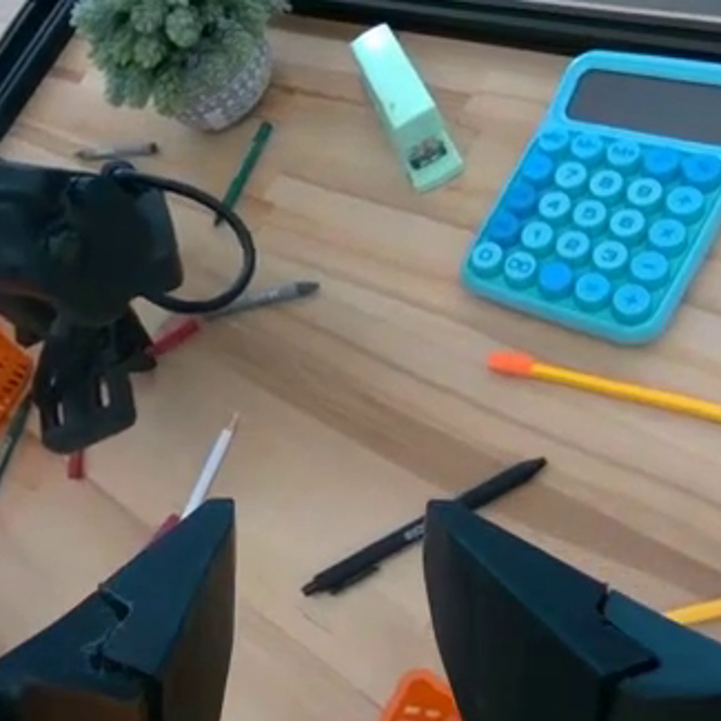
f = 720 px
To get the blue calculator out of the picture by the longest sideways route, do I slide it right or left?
left
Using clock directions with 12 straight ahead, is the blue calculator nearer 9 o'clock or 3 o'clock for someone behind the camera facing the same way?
3 o'clock
